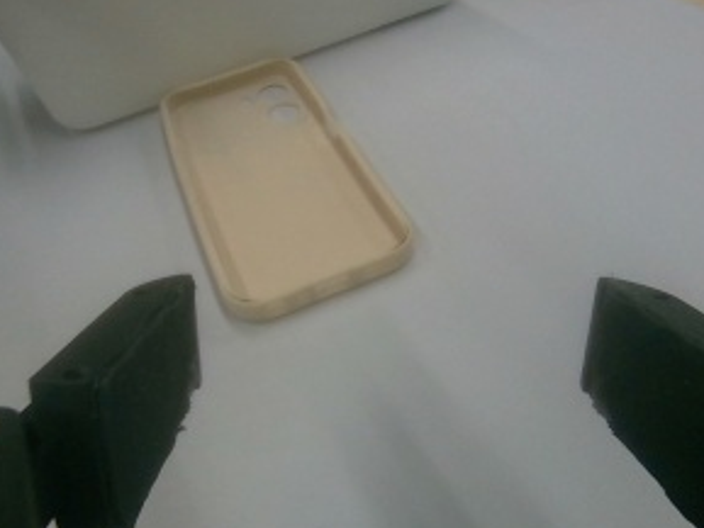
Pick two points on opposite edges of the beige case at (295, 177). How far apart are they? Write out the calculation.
Real size: about 8.4 cm
Opposite edges: (192, 218), (360, 152)
Size in the image = sqrt((360 - 192)^2 + (218 - 152)^2) = 180 px
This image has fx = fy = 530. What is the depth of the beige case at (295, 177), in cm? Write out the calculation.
Distance from the camera = focal length * real size / size in the image = 530 * 8.4 / 180 = 24.7 cm
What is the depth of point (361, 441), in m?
0.174
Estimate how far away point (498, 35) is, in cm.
31.9
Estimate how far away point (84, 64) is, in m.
0.268
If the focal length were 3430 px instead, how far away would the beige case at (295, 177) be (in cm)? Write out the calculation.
Distance from the camera = focal length * real size / size in the image = 3430 * 8.4 / 180 = 160.1 cm
